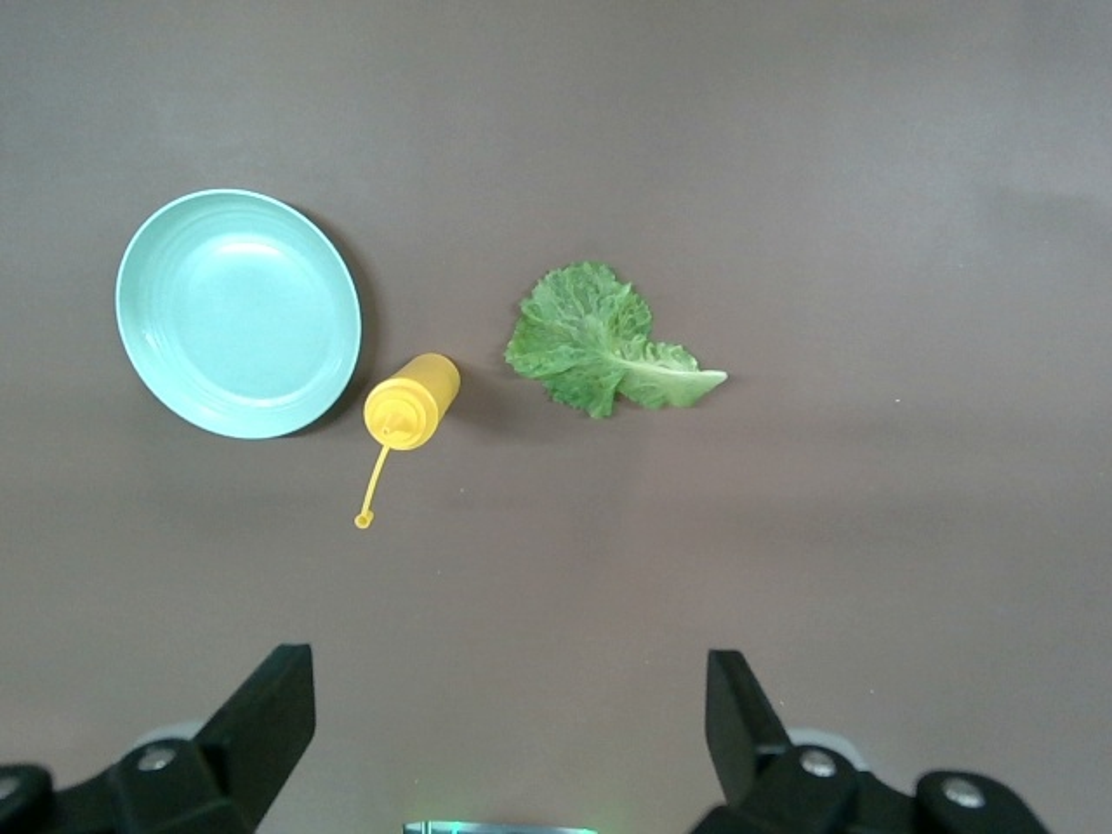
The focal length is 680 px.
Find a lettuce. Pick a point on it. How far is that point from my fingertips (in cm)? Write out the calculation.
Where the fingertips would meet: pixel (516, 664), depth ≈ 16.4 cm
Lettuce: pixel (600, 343), depth ≈ 54.1 cm
Forward = object depth - fingertip depth = 54.1 - 16.4 = 37.7 cm
Right of the fingertips ≈ 4.3 cm
Down from the fingertips ≈ -12.1 cm
Total distance = √(forward² + right² + down²) = √(37.7² + 4.3² + (-12.1)²) = 39.8 cm
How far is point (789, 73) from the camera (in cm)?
51.0
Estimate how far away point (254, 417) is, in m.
0.566
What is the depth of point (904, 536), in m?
0.596
